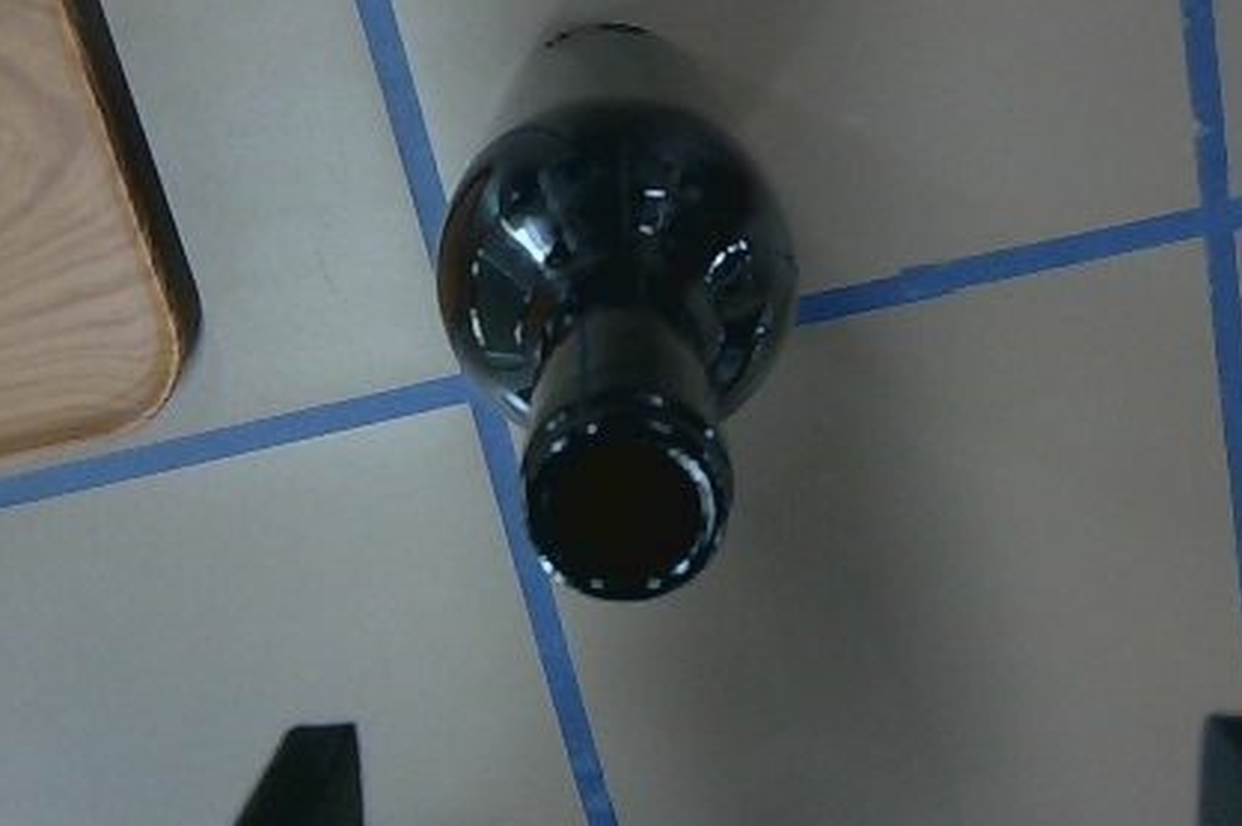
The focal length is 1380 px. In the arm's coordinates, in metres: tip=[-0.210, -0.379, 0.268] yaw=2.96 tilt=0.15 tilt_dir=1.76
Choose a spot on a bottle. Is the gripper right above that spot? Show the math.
Bottle: pixel (613, 248)
Going straight down, the gripper lands at: (659, 220)
Error right in the picture ≈ -0.016 m
Error up in the picture ≈ 0.035 m (measured in the arm's xy plane; from this camera angle, the point appears below the landing spot)
Picture right, in the arm's axes = (cos(yaw), sin(yaw)) = (cos(2.96), sin(2.96)) = (-0.984, 0.181)
Picture up, in the arm's axes = (-sin(yaw), cos(yaw)) = (-0.181, -0.984)
Move = error right × picture right + error up × picture up = -0.016 × (-0.984, 0.181) + 0.035 × (-0.181, -0.984) = (0.009, -0.037) m
Target = tip + move = (-0.210, -0.379) + (0.009, -0.037) = (-0.201, -0.416) m
Distance to move = √(0.009² + (-0.037)²) = 0.038 m
Lined up (within 0.02 m)? 0.038 ≥ 0.02, so no
